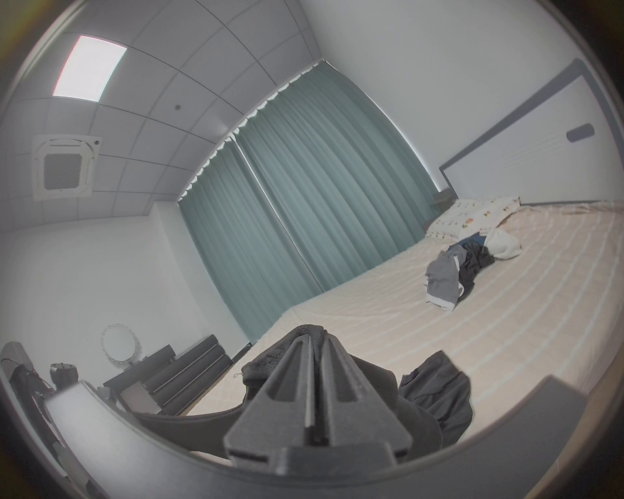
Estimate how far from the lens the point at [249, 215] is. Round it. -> Roughly 2.2 m from the viewpoint.
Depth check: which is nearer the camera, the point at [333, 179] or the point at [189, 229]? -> It's the point at [333, 179].
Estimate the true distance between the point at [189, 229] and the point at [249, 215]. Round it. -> Close to 1.4 m.
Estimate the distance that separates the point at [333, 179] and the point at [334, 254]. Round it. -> approx 0.8 m
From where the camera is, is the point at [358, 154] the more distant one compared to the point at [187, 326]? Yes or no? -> No
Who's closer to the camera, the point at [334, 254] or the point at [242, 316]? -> The point at [334, 254] sits closer.
